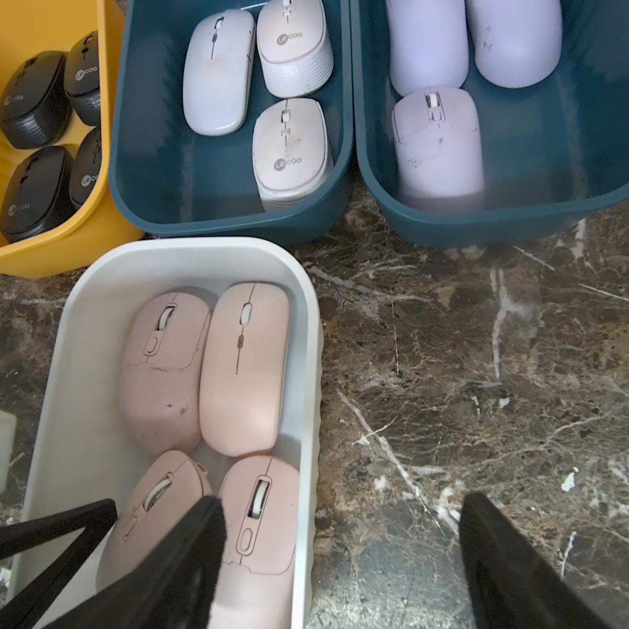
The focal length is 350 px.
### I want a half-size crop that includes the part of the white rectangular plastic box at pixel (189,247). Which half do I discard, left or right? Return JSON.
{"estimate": "right"}

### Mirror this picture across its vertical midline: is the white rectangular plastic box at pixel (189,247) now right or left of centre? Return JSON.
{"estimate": "right"}

